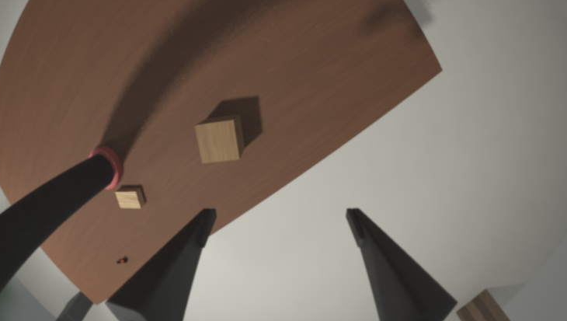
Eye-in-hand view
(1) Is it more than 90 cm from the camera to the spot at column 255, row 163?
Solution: Nope.
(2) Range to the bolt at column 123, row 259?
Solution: Roughly 46.5 cm.
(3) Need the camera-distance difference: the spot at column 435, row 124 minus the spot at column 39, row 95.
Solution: Roughly 68.8 cm.
